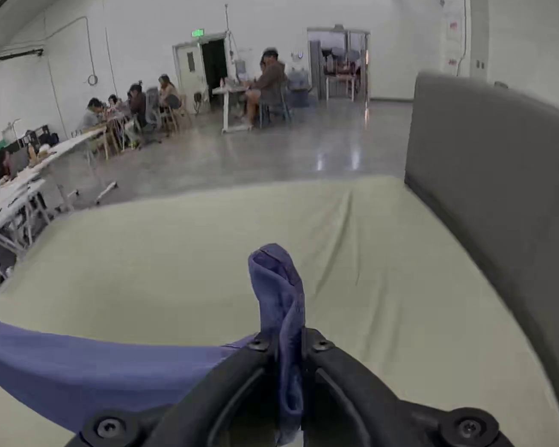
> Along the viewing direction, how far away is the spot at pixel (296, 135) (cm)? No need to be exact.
Approx. 351 centimeters.
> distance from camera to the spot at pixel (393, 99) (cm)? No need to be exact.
Approx. 608 centimeters.
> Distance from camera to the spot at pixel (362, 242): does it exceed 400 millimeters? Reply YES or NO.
YES.
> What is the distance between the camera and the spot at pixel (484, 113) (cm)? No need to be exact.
Approx. 47 centimeters.
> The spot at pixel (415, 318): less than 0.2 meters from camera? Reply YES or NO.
NO.
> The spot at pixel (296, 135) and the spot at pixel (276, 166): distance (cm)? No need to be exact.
Approx. 123 centimeters.
